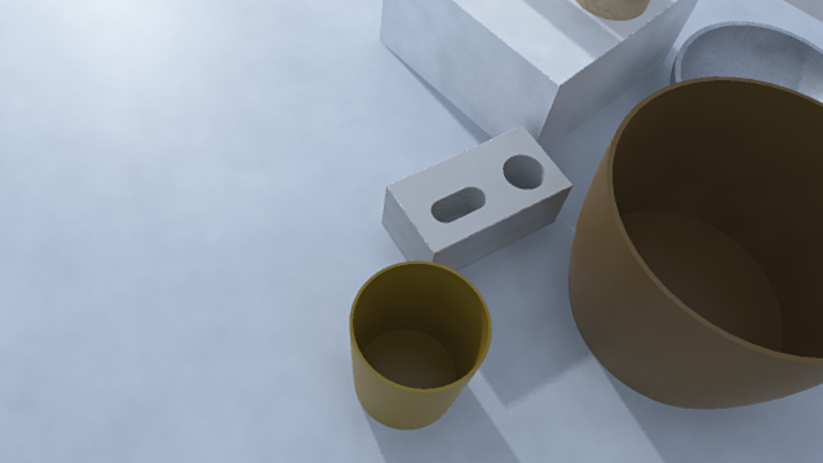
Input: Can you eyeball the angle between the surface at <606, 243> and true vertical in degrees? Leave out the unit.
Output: 1
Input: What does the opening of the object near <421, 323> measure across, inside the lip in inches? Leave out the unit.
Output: 2.5
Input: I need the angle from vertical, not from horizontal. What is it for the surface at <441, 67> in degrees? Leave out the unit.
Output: 0
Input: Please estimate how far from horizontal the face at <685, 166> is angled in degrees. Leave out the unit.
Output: 81
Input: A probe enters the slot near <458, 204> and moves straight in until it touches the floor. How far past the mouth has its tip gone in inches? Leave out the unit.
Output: 1.1
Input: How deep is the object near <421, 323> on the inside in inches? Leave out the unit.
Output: 2.7
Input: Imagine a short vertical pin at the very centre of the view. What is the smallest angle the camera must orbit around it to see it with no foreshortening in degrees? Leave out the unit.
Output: 58
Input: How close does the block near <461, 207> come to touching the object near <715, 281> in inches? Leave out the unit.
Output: 0.5
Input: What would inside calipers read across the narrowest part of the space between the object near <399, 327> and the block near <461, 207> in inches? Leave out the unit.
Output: 1.1
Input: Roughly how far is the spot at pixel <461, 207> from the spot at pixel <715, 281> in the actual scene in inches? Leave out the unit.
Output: 6.5
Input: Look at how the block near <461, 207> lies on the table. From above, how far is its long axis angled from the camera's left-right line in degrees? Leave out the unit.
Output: 32
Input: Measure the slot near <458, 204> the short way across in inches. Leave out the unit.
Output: 0.6
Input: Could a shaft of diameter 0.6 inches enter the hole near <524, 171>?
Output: Yes
